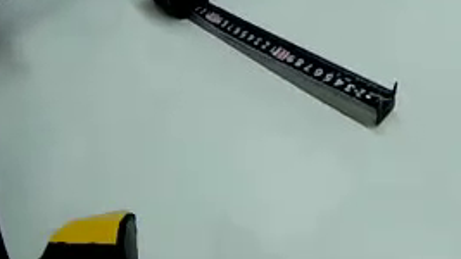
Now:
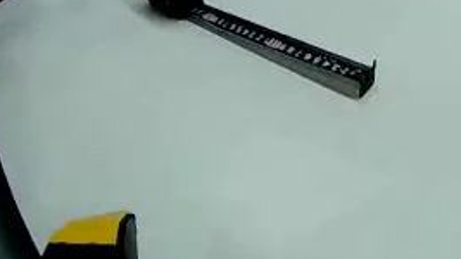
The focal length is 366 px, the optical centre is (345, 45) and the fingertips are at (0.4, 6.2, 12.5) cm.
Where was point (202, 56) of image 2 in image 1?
[205, 59]
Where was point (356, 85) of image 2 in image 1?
[366, 97]
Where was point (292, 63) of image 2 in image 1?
[298, 76]
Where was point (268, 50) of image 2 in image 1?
[273, 61]
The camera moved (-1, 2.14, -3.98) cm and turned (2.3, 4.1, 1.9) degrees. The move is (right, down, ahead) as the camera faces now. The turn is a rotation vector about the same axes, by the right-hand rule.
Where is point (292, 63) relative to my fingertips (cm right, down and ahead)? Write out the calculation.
Same point in image 1: (298, 76)
Lens distortion: small
With the camera's turn undone = (298, 76) rotated by (-2.3, -4.1, -1.9) degrees = (272, 93)
Disparity in y = 93 - 63 = 30 px
Pixels from centre = 93 - 45 = 48 px
Depth = (focal length · move down - pixels from centre · move ahead) / disparity = (366 · 2.14 - 48 · (-3.98)) / 30 = (783.24 - (-191.04)) / 30 = 974.28 / 30 = 32.5 cm
Right of the camera = (x - centre x) · depth / focal length = (292 - 345) · 32.5 / 366 = -4.7 cm
Down from the camera = (y - centre y) · depth / focal length = (63 - 45) · 32.5 / 366 = 1.6 cm
From the fingertips = (right, down, depth) - fingertips = (-4.7, 1.6, 32.5) - (0.4, 6.2, 12.5) = (-5.1, -4.6, 20.0) cm
If I closed now, would that point be between the fingertips? no
